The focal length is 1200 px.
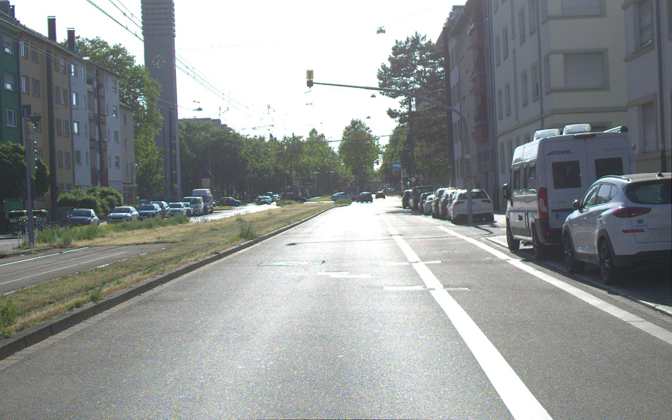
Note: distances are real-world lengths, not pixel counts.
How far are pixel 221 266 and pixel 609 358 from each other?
15.2 m

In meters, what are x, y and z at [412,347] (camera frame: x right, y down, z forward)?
(0.78, 1.39, 11.87)

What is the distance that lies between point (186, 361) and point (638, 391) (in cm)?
398

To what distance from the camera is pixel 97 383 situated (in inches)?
372

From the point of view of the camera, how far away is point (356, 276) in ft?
71.3

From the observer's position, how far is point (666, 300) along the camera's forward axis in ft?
53.1

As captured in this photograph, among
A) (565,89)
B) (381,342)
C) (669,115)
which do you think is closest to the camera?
(381,342)

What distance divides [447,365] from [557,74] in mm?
43586

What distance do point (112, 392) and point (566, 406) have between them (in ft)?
11.1

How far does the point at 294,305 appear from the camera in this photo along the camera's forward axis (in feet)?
53.2

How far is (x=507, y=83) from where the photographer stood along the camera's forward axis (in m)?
71.9

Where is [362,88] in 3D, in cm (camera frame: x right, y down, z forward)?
(120, -489, 5036)

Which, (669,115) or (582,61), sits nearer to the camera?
(669,115)

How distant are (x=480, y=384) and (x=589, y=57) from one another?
4328cm

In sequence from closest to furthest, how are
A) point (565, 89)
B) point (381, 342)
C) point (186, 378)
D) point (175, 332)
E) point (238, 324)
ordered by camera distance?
point (186, 378) < point (381, 342) < point (175, 332) < point (238, 324) < point (565, 89)

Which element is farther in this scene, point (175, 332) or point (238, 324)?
point (238, 324)

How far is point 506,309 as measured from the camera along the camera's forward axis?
51.0 ft

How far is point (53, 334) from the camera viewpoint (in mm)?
12513

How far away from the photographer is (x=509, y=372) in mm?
10139

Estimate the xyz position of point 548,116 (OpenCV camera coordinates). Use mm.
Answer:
(9993, -4122, 55789)

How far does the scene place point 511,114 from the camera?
70.8m

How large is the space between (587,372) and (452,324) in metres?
3.84

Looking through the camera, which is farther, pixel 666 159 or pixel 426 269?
pixel 666 159
